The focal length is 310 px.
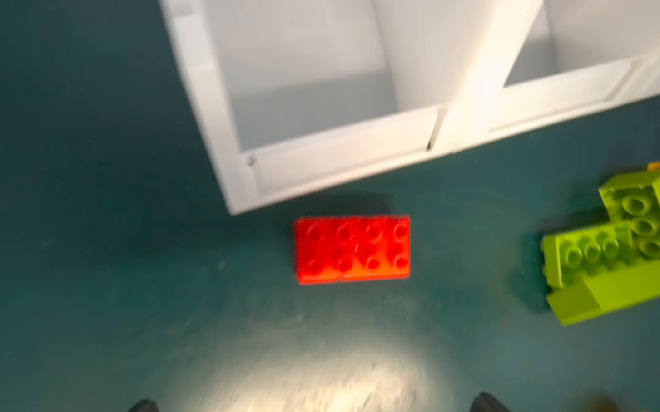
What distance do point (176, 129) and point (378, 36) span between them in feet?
0.417

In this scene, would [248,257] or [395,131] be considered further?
[248,257]

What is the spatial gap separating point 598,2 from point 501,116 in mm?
92

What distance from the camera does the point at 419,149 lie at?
0.163m

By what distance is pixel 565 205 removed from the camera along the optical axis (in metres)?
0.227

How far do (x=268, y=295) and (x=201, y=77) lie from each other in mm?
115

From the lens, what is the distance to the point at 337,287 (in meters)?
0.182

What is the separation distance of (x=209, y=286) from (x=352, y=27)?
16.3cm

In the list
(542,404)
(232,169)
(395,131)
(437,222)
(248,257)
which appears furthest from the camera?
(542,404)

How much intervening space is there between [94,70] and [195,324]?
0.438 feet

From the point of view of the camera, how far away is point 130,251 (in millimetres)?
153

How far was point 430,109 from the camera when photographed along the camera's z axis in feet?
0.492

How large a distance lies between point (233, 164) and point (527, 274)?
0.689 ft

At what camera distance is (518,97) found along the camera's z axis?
16.3 centimetres

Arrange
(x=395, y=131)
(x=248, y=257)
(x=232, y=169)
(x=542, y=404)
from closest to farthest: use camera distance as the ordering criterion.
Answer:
1. (x=232, y=169)
2. (x=395, y=131)
3. (x=248, y=257)
4. (x=542, y=404)

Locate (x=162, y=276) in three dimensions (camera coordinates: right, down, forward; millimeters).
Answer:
(-90, 36, 157)

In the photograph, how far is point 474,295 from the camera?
20.8 cm

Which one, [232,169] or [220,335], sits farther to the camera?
[220,335]

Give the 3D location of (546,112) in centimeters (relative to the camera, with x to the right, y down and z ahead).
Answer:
(12.0, -4.8, 18.1)

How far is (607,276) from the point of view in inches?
8.05

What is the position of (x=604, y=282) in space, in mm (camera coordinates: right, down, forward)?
(173, 46, 201)

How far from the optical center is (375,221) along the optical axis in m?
0.171
